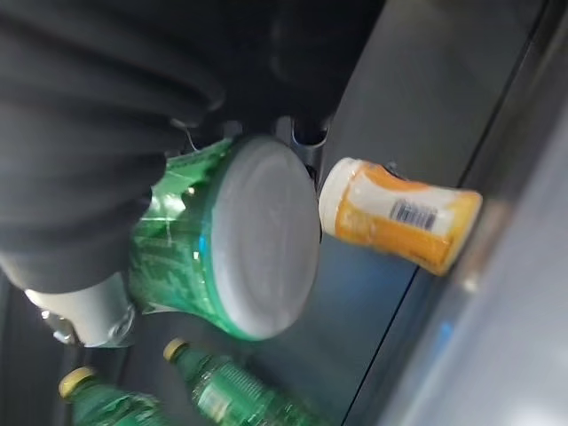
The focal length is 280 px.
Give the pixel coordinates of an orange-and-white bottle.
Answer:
[399,222]

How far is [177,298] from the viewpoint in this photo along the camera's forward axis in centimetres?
6.7

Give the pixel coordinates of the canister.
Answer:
[191,258]

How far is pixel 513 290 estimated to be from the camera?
0.15 m

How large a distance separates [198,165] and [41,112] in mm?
29

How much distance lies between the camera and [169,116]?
2.47 inches

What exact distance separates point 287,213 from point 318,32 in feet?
0.13

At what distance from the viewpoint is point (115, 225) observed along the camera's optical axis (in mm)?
66

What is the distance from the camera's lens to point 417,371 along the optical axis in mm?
203

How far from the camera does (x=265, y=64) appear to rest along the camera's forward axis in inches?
3.05

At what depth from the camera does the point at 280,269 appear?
2.88 inches

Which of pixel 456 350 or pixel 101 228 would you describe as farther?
pixel 456 350

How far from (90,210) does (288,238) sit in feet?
0.16

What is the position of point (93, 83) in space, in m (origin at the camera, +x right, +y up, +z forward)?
(-0.033, 0.026, 0.052)

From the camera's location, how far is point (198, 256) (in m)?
0.06

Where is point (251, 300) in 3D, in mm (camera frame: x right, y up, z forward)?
(-4, -17, 64)

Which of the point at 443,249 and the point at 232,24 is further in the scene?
the point at 443,249
